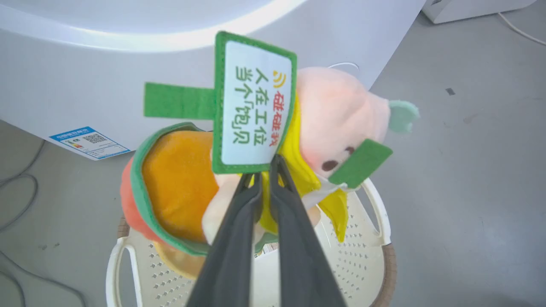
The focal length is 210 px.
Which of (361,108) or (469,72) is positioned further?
(469,72)

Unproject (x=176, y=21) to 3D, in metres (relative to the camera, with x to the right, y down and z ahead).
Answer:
(-0.110, -0.148, 0.238)

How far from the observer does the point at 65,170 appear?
45.1 centimetres

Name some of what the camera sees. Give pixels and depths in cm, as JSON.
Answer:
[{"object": "plush toy", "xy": [315, 123], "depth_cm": 9.7}, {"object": "blue label", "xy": [89, 143], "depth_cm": 36.4}, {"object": "basket", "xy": [366, 260], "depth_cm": 25.8}]

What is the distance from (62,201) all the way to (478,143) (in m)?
0.907

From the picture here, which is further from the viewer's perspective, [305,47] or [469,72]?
[469,72]

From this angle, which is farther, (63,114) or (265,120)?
(63,114)

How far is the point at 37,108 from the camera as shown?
266 mm

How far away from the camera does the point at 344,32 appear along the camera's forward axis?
29.4cm

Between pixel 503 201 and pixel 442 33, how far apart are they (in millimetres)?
474

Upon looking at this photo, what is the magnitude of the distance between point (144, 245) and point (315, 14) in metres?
0.365

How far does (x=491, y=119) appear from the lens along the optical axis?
467 mm

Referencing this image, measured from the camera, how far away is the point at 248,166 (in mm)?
86

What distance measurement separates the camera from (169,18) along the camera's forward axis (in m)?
0.235

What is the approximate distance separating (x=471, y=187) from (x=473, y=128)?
0.478ft

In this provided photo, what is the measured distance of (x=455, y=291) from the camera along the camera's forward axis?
0.336 m

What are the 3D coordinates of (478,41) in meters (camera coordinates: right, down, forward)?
(0.586, -0.302, 0.560)

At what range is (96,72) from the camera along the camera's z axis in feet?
0.809
